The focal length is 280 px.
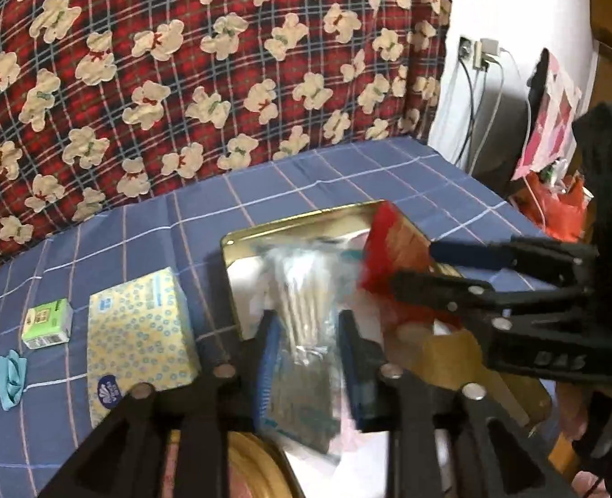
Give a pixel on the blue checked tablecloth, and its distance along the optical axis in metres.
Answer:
(143, 229), 0.341 metres

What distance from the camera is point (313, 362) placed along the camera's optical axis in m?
0.103

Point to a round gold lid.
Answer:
(260, 486)

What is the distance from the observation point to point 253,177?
0.442 m

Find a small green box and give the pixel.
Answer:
(45,324)

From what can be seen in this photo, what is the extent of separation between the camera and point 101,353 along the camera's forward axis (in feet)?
0.515

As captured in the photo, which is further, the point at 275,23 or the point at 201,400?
the point at 275,23

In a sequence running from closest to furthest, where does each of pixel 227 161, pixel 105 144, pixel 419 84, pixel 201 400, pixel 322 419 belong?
1. pixel 201 400
2. pixel 322 419
3. pixel 105 144
4. pixel 227 161
5. pixel 419 84

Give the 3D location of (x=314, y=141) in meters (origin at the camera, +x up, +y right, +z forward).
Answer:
(0.208, 0.017, 0.510)

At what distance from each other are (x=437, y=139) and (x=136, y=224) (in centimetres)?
75.5

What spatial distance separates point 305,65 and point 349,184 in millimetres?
221

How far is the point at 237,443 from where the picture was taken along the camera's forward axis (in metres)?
0.132

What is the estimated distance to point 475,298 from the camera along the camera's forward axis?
3.99 inches

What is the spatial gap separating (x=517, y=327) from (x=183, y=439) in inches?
4.10

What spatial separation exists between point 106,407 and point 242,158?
42.7 cm

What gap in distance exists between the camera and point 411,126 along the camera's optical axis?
1.881 feet

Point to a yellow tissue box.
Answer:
(138,333)

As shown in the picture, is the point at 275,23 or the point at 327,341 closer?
the point at 327,341

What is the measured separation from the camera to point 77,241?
12.45 inches

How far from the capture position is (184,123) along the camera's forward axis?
360 millimetres

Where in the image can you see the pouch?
(393,248)

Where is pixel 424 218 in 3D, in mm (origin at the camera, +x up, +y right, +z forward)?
(45, 171, 374)

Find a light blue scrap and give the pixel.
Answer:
(9, 376)
